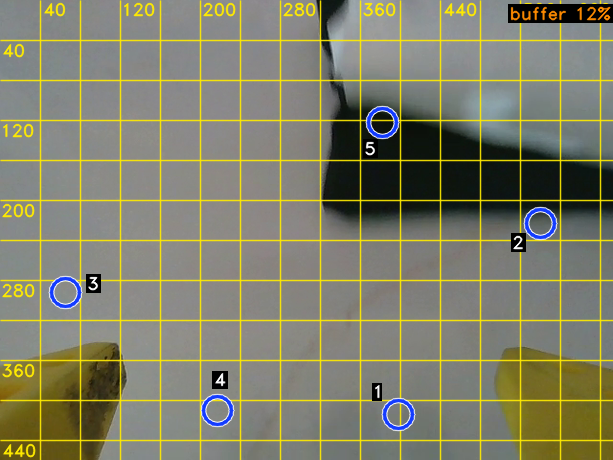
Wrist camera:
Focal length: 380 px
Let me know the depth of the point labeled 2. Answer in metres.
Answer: 0.192 m.
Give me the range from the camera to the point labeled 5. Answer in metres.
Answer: 0.191 m.
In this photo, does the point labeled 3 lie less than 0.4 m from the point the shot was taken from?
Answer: Yep.
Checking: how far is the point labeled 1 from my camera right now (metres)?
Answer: 0.158 m.
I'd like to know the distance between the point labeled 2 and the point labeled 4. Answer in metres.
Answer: 0.182 m.
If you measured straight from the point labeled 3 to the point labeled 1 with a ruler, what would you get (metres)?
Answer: 0.179 m.
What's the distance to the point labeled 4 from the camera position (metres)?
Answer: 0.166 m.
